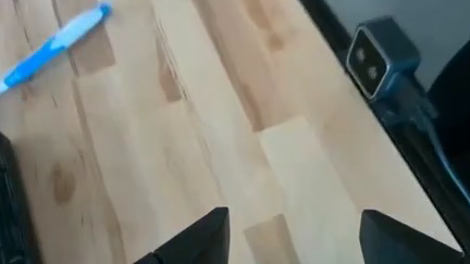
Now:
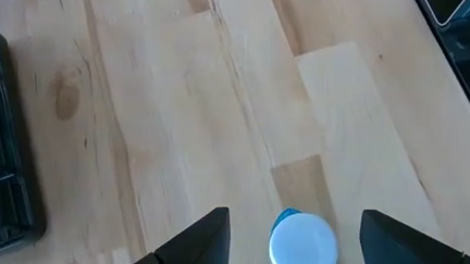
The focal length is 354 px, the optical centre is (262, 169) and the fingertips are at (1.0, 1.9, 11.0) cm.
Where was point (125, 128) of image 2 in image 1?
[116, 206]
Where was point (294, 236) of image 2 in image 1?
out of view
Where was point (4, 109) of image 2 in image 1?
[10, 199]
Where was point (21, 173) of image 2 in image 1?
[27, 254]
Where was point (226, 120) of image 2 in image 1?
[203, 191]
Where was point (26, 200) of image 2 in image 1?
out of view
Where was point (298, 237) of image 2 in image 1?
out of view
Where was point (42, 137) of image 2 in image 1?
[44, 221]
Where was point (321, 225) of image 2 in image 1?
out of view
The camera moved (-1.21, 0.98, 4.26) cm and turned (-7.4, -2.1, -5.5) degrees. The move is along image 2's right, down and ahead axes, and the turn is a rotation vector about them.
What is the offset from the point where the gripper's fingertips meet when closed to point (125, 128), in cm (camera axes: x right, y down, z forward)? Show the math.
Match in image 1: (116, 206)
Lens distortion: small
With the camera's turn undone = (116, 206) rotated by (7.4, 2.1, 5.5) degrees = (131, 147)
Disparity in y = 147 - 128 = 19 px
Pixels from centre = 147 - 169 = -22 px
Depth = (focal length * move down - pixels from centre * move ahead) / disparity = (354 * 0.98 - (-22) * 4.26) / 19 = (346.92 - (-93.72)) / 19 = 440.64 / 19 = 23.2 cm
Right of the camera = (x - centre x) * depth / focal length = (125 - 262) * 23.2 / 354 = -9.0 cm
Down from the camera = (y - centre y) * depth / focal length = (128 - 169) * 23.2 / 354 = -2.7 cm
From the fingertips = (right, down, depth) - fingertips = (-9.0, -2.7, 23.2) - (1.0, 1.9, 11.0) = (-10.0, -4.6, 12.2) cm
Between the fingers? no
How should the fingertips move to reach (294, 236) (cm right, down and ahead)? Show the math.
Match in image 1: out of view, so can't triangulate
Estimated depth: about 11.5 cm
Right of the camera = (x - centre x) * depth / focal length = (294 - 262) * 11.5 / 354 = 1.0 cm
Down from the camera = (y - centre y) * depth / focal length = (236 - 169) * 11.5 / 354 = 2.2 cm
From the fingertips = (right, down, depth) - fingertips = (1.0, 2.2, 11.5) - (1.0, 1.9, 11.0) = (0.0, 0.3, 0.5) cm
Between the fingers? yes
